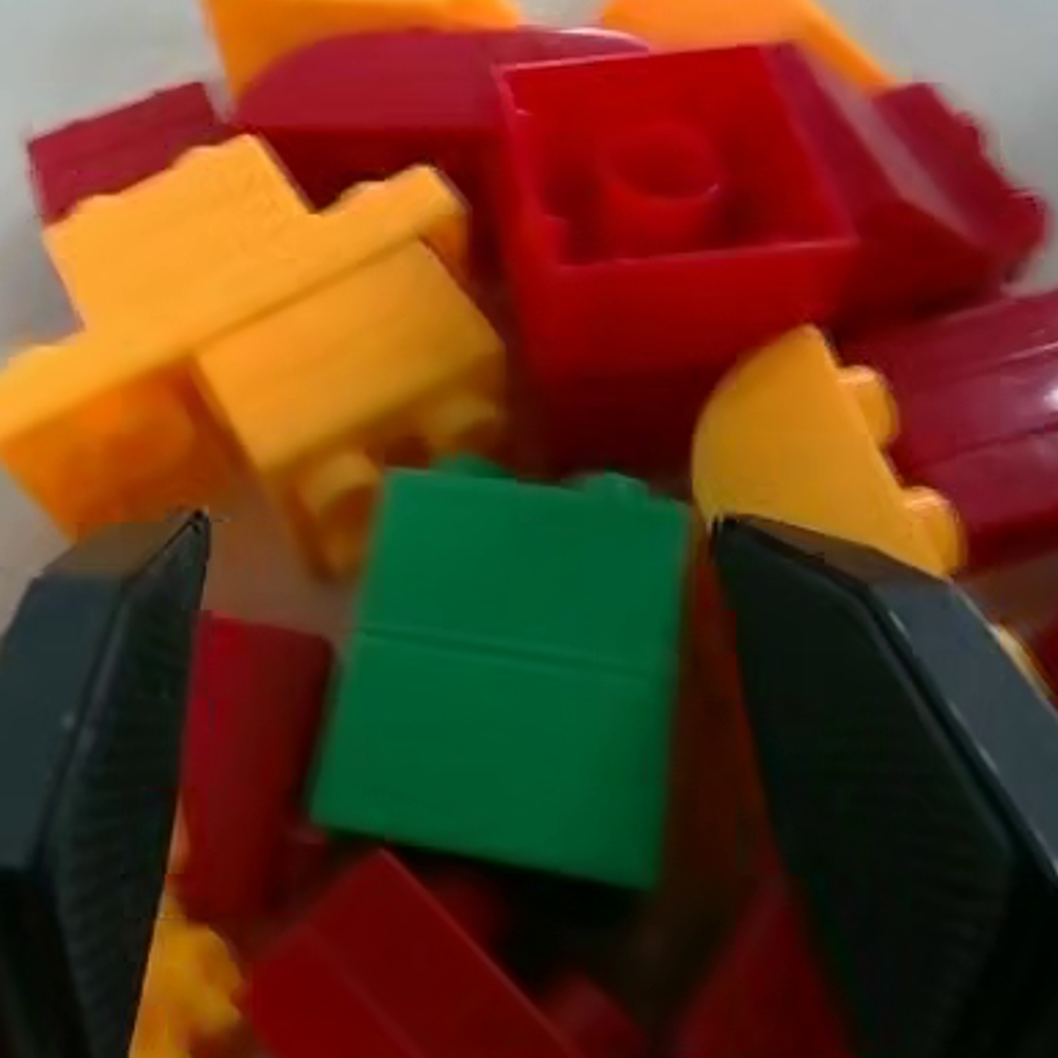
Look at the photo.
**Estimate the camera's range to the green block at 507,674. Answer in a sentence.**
The photo places the green block at 507,674 at a depth of 10.4 cm.

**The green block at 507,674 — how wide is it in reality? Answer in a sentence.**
A grasp on the green block at 507,674 requires a jaw opening of about 3.2 cm.

